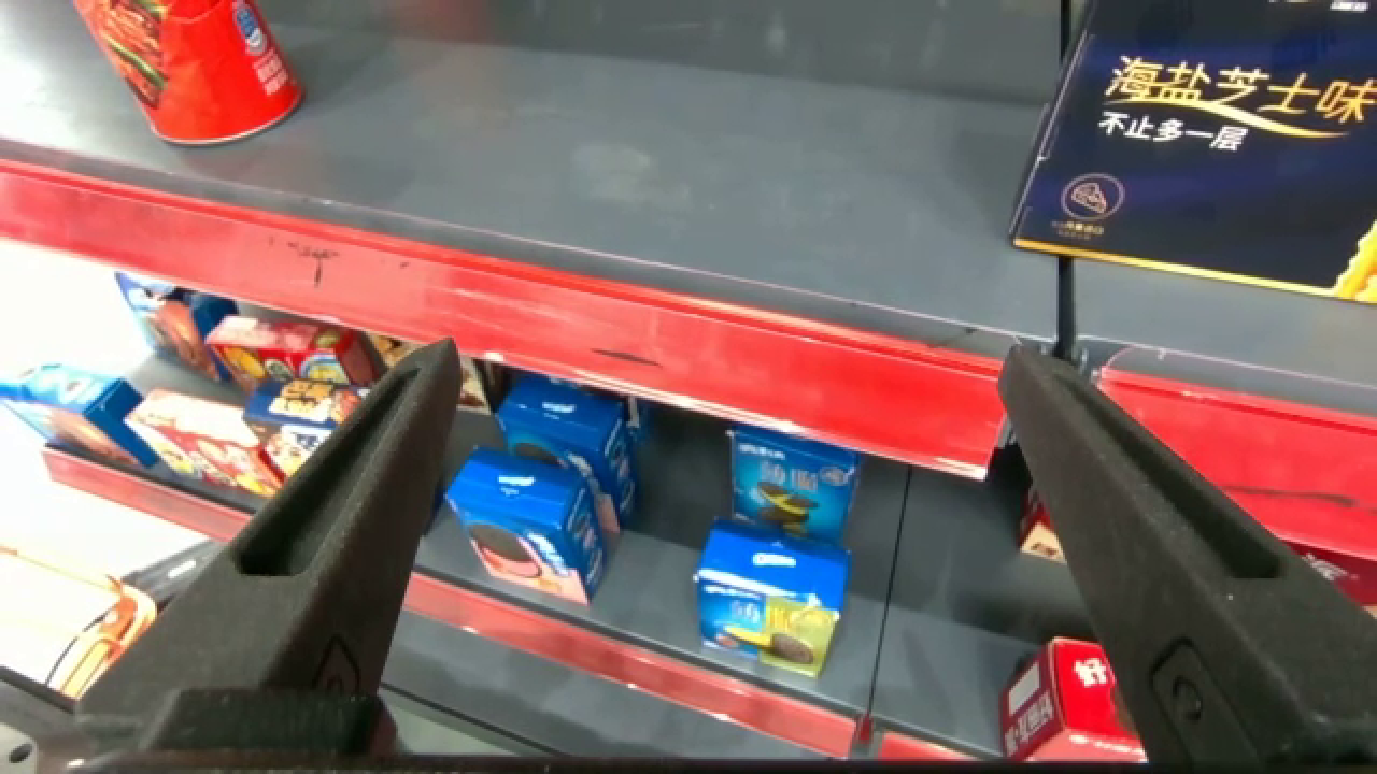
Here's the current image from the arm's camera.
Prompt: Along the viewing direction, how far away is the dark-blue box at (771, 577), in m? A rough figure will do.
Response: about 0.50 metres

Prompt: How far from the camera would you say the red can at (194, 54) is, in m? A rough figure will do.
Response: about 0.30 metres

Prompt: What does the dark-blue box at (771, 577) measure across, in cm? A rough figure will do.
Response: about 10 centimetres

